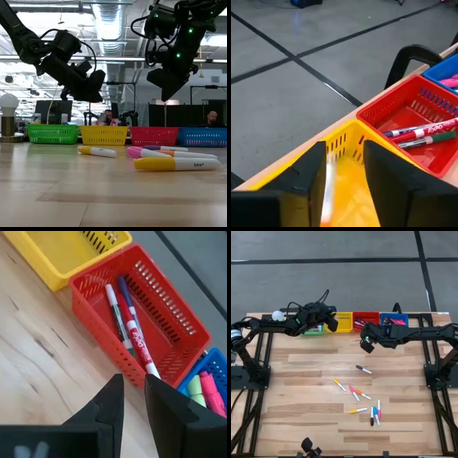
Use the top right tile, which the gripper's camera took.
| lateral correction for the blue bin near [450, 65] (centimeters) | right by 21.9 |
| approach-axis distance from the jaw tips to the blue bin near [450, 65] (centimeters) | 29.5 |
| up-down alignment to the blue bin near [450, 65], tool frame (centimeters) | up by 1.4 |
